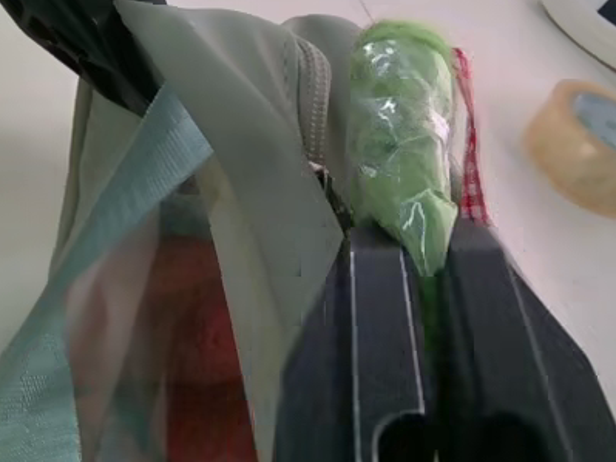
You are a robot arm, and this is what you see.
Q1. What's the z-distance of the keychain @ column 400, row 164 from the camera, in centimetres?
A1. About 8.3 cm.

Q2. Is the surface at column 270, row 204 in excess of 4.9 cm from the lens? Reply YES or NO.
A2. YES.

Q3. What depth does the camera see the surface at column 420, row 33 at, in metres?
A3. About 0.104 m.

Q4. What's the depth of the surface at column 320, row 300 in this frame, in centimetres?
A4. About 6.9 cm.

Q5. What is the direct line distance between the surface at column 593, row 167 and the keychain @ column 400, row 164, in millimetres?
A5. About 394 mm.

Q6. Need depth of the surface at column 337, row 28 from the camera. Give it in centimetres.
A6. About 15.7 cm.

